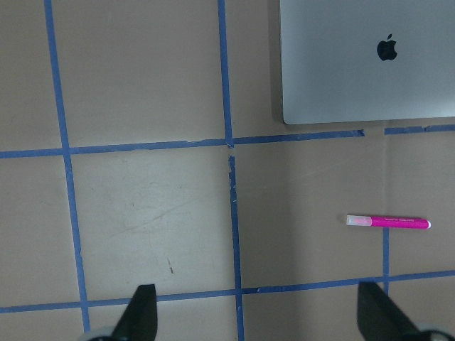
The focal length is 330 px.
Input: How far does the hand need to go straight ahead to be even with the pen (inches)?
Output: About 13.9 in
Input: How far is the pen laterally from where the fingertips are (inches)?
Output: Right 9.3 in
